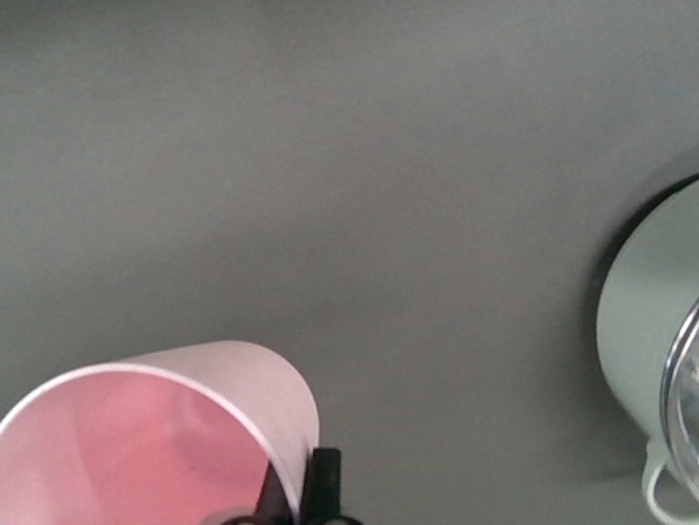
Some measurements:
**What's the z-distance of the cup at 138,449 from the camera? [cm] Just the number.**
19.4

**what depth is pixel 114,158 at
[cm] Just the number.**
47.6

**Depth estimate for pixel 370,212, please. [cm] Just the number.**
49.0

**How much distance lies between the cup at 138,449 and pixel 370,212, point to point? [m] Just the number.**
0.324

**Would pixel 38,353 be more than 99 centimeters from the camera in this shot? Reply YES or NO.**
NO.

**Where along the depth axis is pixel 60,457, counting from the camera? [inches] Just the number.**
6.4

